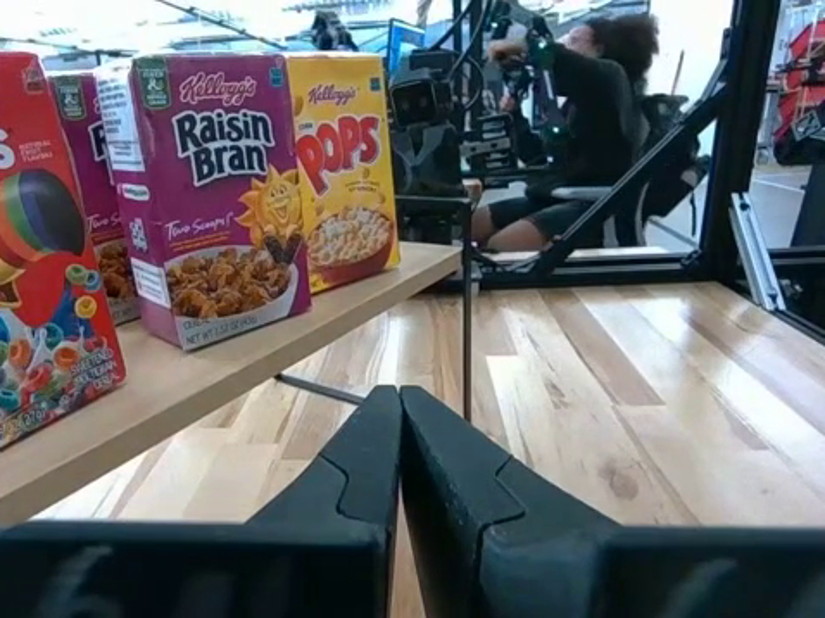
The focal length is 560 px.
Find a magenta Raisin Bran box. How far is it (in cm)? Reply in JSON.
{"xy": [197, 109], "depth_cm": 22.6}
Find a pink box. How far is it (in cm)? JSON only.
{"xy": [75, 85], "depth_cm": 25.1}
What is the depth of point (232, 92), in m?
0.235
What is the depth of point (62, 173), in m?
0.191
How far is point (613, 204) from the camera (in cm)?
70.3
